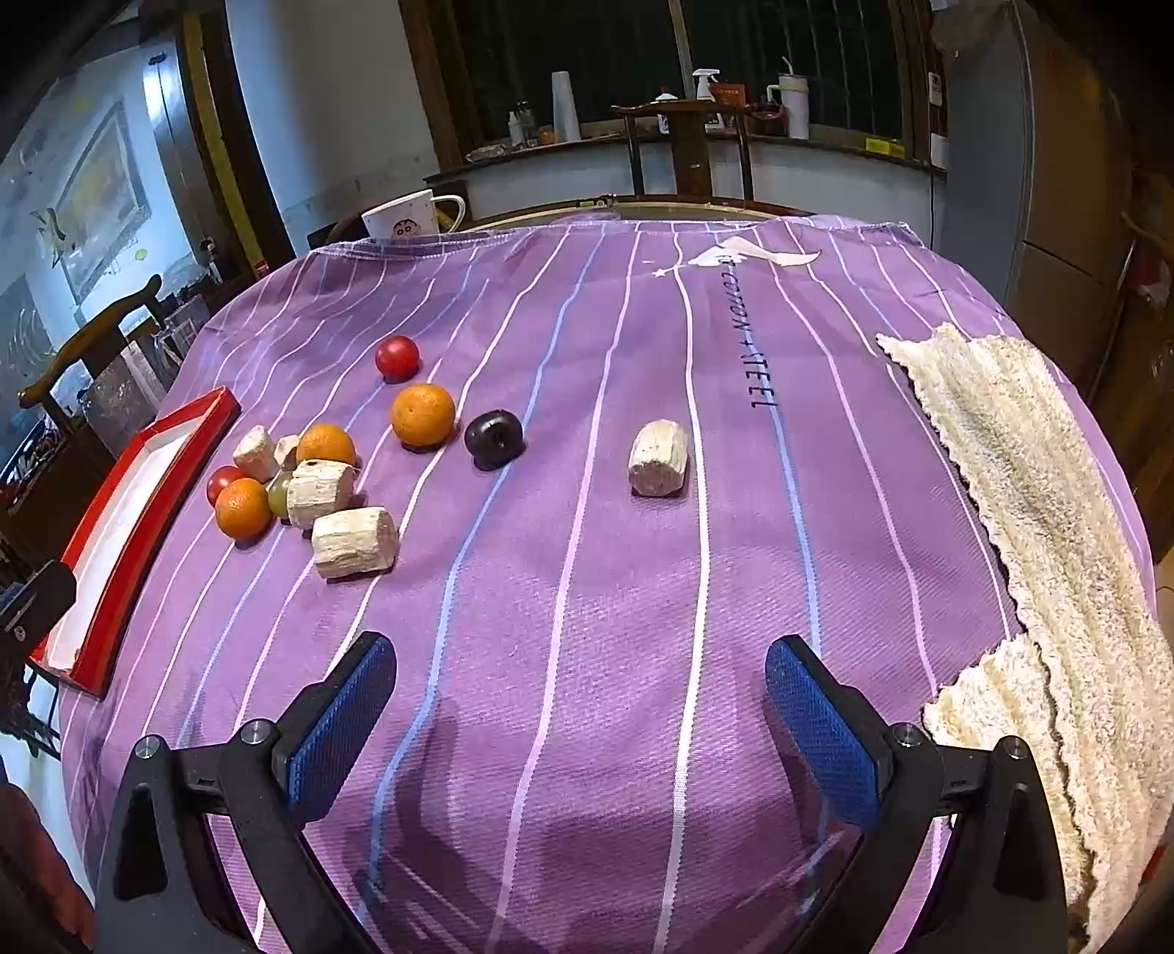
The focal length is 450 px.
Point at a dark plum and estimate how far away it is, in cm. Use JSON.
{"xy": [494, 439], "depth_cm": 20.7}
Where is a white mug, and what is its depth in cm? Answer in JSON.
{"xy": [402, 213], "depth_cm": 45.7}
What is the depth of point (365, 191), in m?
1.360
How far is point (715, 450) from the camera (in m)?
0.200
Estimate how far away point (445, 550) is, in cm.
18.4
